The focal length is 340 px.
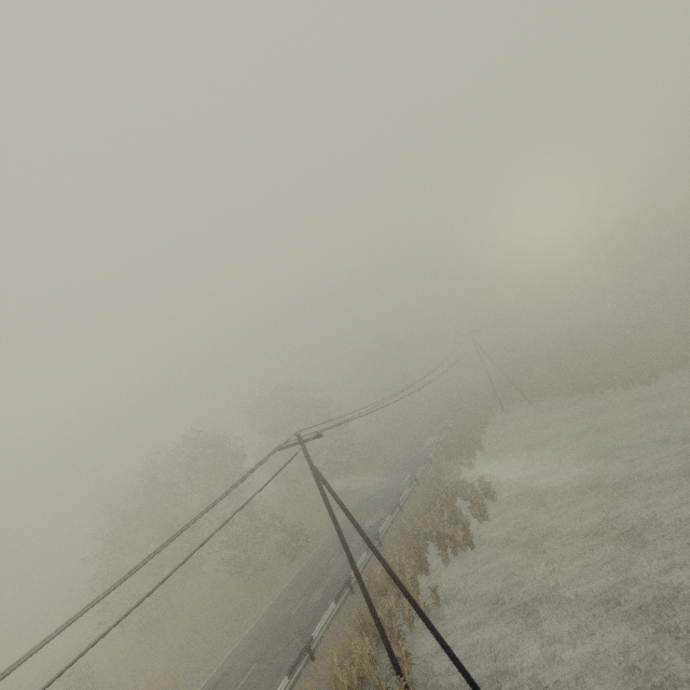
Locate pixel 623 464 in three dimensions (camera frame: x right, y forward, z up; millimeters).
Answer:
(20221, 25031, -8644)

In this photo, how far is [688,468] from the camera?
2150 cm

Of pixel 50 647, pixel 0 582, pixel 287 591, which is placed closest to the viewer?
pixel 287 591

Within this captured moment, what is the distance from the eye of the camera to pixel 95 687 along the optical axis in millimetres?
26609

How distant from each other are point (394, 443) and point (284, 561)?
28255 millimetres

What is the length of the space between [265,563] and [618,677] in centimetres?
2743

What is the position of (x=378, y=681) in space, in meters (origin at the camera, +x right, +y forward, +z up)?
(1.49, 15.11, -14.76)

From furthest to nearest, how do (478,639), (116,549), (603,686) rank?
(116,549)
(478,639)
(603,686)

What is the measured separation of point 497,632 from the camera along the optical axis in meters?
16.5

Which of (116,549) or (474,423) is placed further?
(474,423)

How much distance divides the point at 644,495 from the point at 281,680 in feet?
77.6

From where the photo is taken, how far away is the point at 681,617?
13617 mm

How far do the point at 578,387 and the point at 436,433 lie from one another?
19606mm

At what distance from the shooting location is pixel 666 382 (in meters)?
34.8

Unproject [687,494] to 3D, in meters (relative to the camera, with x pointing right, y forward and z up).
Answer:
(19.39, 19.55, -8.46)

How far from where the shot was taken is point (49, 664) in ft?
114

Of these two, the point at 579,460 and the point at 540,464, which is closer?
the point at 579,460

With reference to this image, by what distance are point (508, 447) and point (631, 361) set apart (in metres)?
22.2

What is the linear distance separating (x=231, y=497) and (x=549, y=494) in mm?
30042

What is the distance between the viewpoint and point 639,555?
17.1 m

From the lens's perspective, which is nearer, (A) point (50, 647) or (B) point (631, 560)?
(B) point (631, 560)
